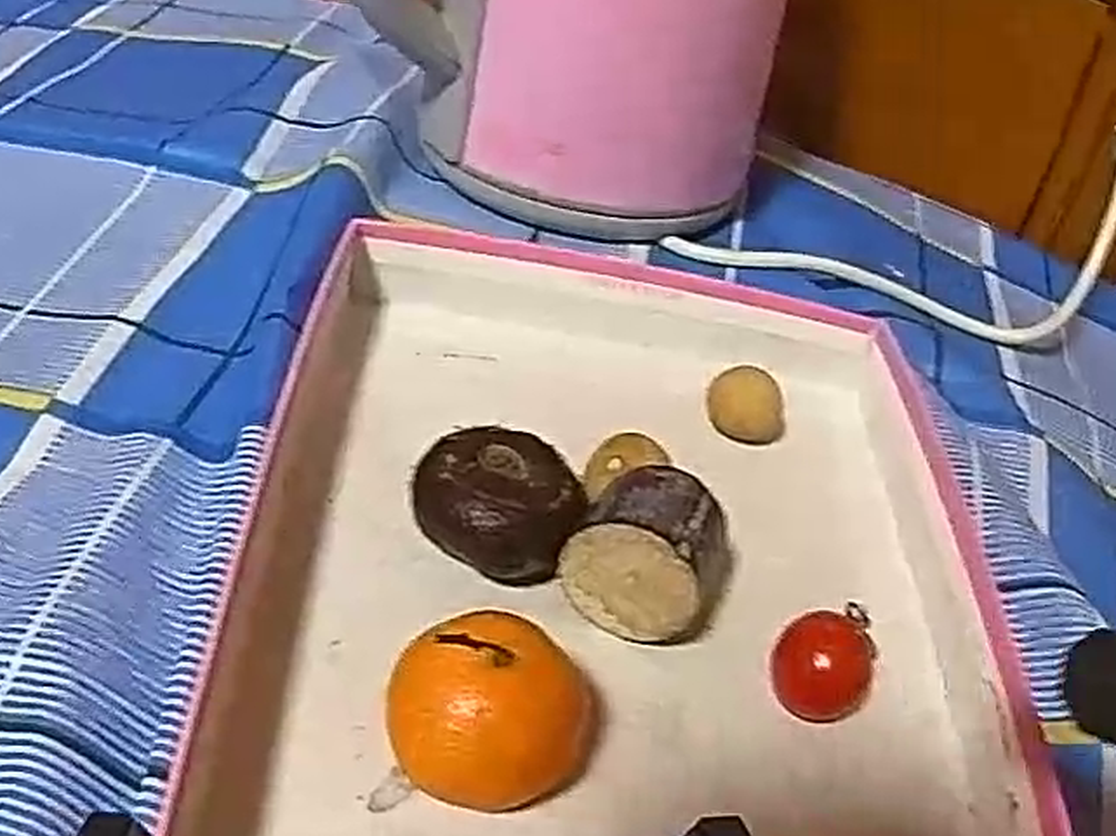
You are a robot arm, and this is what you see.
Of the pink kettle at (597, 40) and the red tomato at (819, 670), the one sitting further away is the pink kettle.
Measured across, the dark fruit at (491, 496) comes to 4 cm.
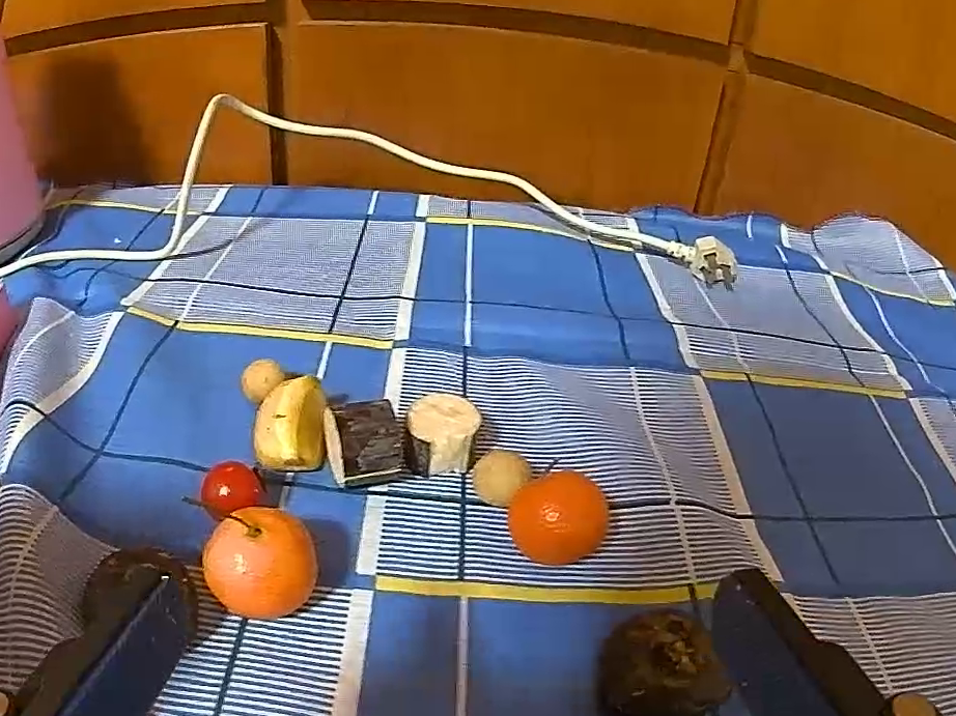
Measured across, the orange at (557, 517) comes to 4 cm.
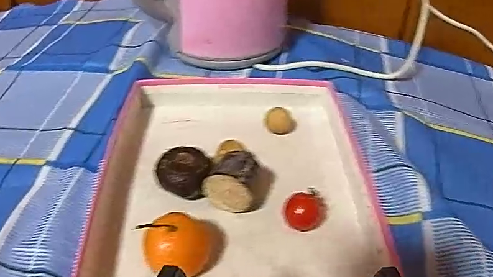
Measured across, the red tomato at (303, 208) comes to 3 cm.
